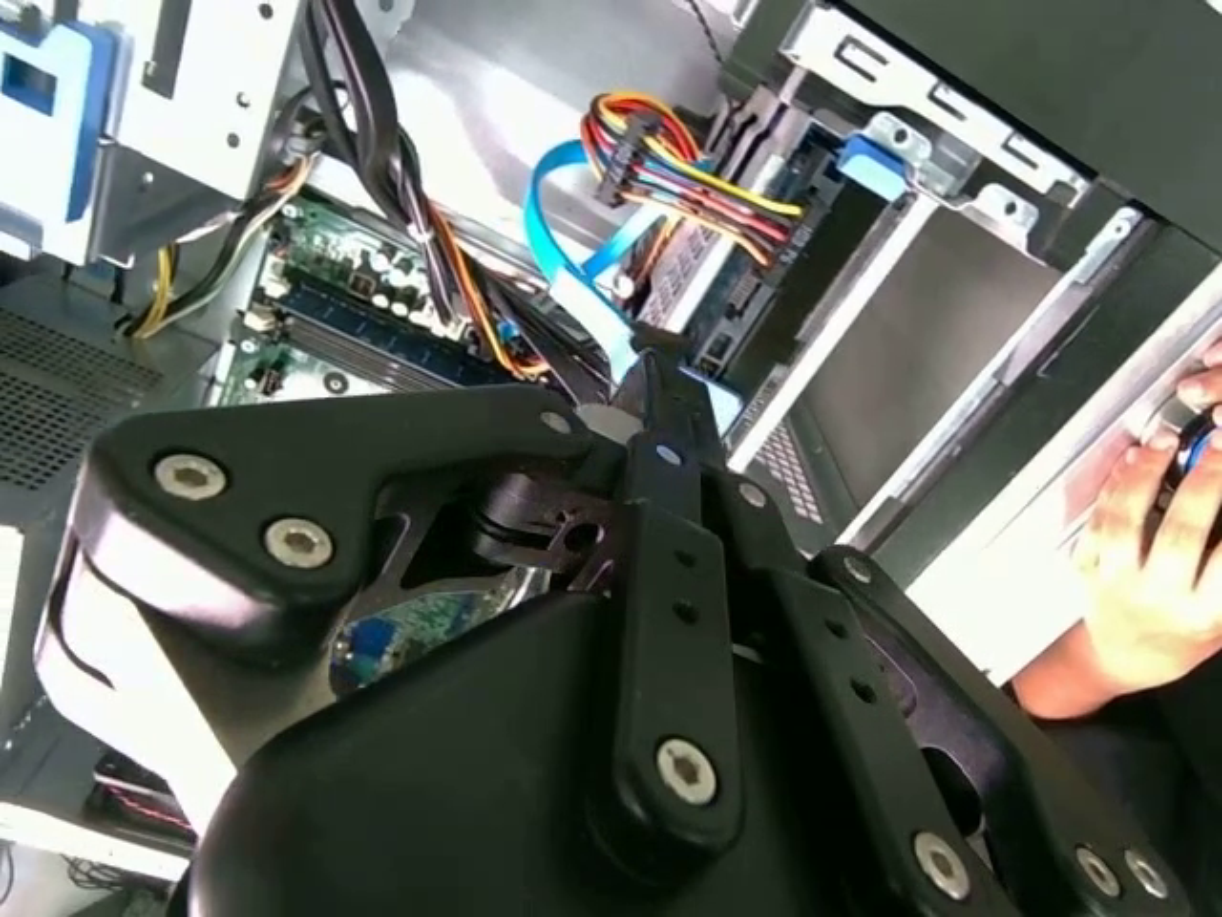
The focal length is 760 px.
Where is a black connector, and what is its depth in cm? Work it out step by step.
Pixel: (642, 125)
Endpoints: (605, 202), (648, 113)
Size in pixels = √((648 − 605)² + (202 − 113)²) = 99 px
Physical size ≈ 2.4 cm
Distance = focal length × physical size / size in pixels = 760 × 2.4 / 99 = 18.4 cm
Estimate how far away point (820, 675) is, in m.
0.085
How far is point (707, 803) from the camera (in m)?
0.062
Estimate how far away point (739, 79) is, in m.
0.166
